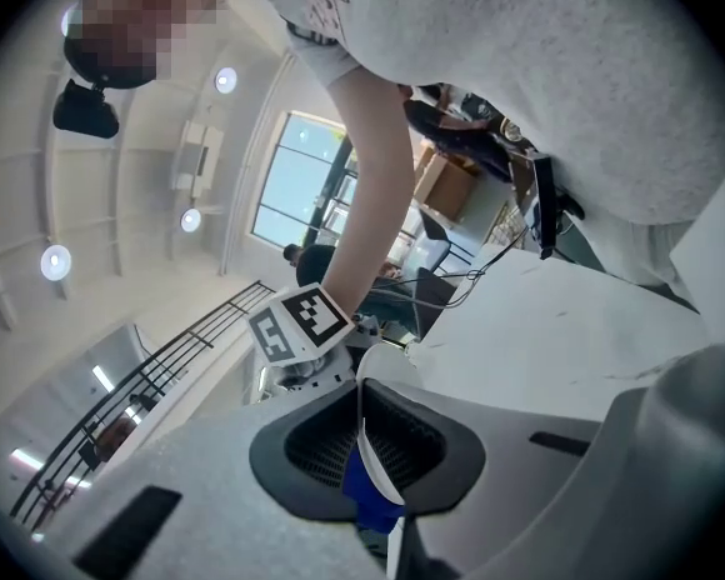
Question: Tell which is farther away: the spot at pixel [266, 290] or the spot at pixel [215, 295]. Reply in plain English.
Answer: Out of the spot at pixel [266, 290] and the spot at pixel [215, 295], the one further from the camera is the spot at pixel [266, 290].

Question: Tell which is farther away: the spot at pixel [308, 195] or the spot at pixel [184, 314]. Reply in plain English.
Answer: Out of the spot at pixel [308, 195] and the spot at pixel [184, 314], the one further from the camera is the spot at pixel [308, 195].

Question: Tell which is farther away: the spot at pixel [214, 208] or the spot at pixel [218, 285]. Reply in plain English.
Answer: Out of the spot at pixel [214, 208] and the spot at pixel [218, 285], the one further from the camera is the spot at pixel [218, 285].

